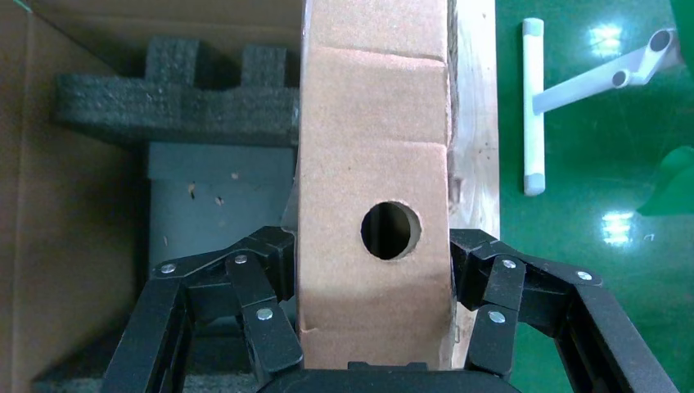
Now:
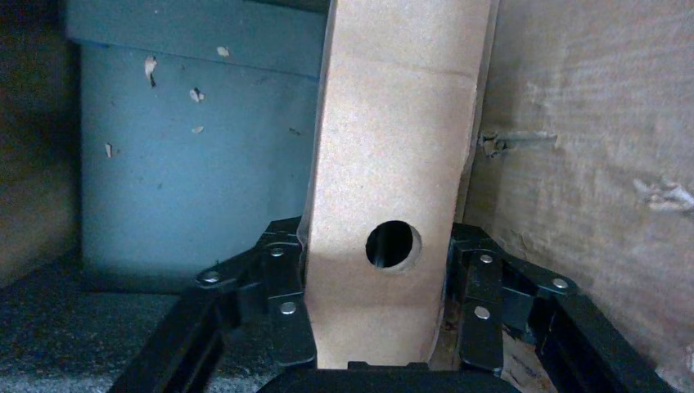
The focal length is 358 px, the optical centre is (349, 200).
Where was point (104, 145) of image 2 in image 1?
[163, 238]
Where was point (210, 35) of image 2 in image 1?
[227, 167]
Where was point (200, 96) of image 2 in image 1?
[221, 201]
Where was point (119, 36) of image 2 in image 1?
[174, 173]
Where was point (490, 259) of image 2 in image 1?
on the gripper
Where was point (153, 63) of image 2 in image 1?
[193, 184]
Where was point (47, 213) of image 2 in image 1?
[121, 286]
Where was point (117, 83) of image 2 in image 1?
[171, 199]
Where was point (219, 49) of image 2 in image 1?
[232, 174]
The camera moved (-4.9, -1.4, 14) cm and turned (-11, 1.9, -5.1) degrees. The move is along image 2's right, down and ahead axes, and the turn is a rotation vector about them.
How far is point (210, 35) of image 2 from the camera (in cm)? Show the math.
In image 1: (227, 167)
Lens distortion: small
Without the rotation = (227, 167) rotated by (11, -1.9, 5.1) degrees = (215, 83)
Disparity in y = 83 - 35 = 48 px
Pixels from centre = 83 - 200 = -117 px
Depth = (focal length * move down - pixels from centre * move ahead) / disparity = (358 * (-1.4) - (-117) * 14) / 48 = (-501.2 - (-1638)) / 48 = 1136.8 / 48 = 23.7 cm
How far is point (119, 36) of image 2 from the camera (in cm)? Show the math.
In image 1: (174, 173)
Lens distortion: small
Without the rotation = (174, 173) rotated by (11, -1.9, 5.1) degrees = (158, 84)
Disparity in y = 84 - 36 = 48 px
Pixels from centre = 84 - 200 = -116 px
Depth = (focal length * move down - pixels from centre * move ahead) / disparity = (358 * (-1.4) - (-116) * 14) / 48 = (-501.2 - (-1624)) / 48 = 1122.8 / 48 = 23.4 cm
